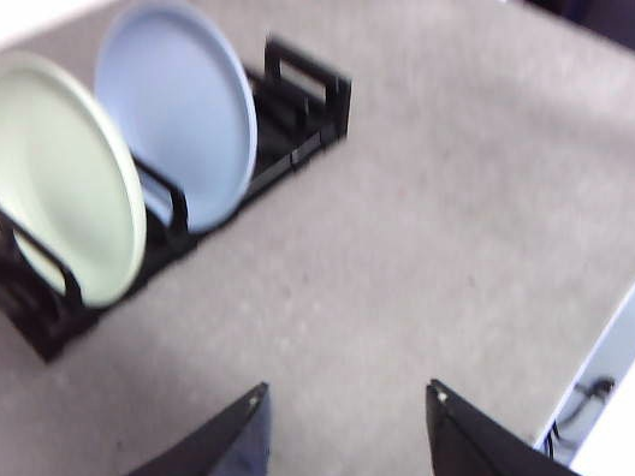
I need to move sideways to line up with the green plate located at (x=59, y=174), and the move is 9.6 inches left.
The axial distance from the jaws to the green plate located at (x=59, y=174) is 13.9 inches.
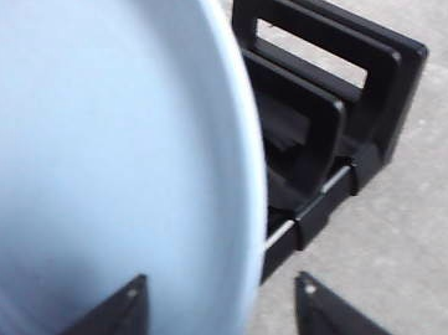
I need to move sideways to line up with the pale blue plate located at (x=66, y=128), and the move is 2.0 inches left.
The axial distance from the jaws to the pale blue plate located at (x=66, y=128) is 2.5 inches.
